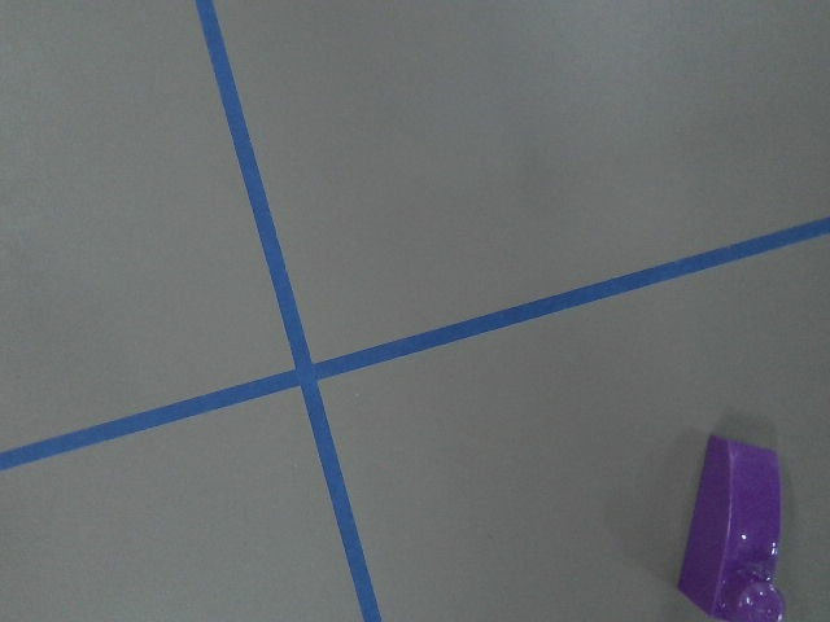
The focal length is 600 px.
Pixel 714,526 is 23mm above the work surface.
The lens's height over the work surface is 357mm.
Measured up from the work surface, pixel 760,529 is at 35mm.
